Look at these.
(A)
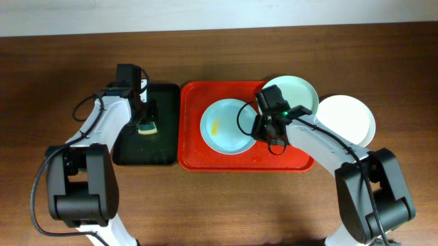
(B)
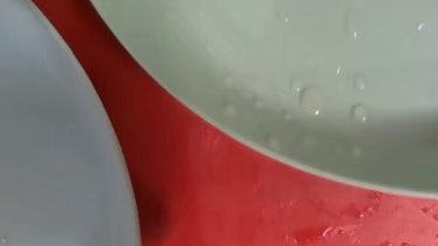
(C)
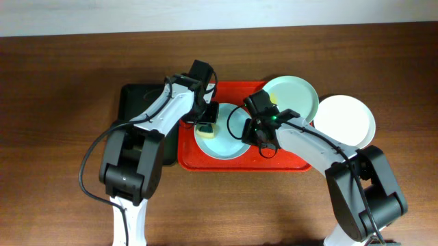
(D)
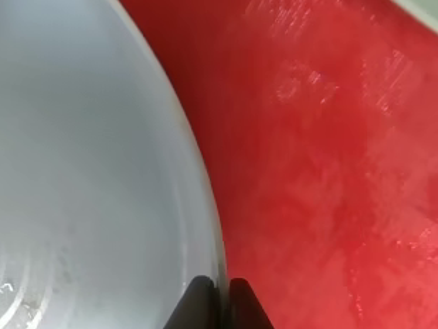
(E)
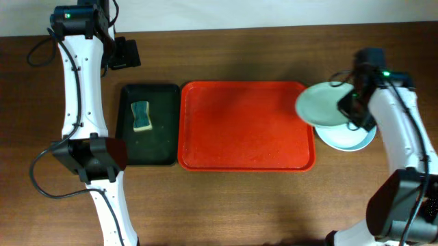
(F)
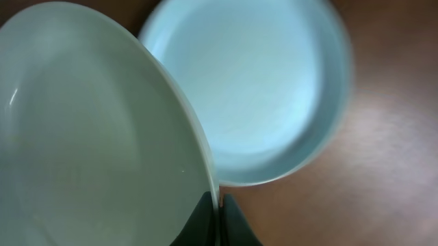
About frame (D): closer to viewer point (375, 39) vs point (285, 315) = Point (375, 39).
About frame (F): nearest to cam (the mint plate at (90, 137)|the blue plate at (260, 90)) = The mint plate.
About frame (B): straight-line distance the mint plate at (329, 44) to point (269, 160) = 36 mm.
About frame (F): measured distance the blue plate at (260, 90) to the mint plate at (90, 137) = 154 mm.
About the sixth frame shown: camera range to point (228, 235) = 60 mm.
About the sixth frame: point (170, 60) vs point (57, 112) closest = Point (57, 112).
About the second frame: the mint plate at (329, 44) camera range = 102 mm.
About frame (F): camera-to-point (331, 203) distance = 236 mm.
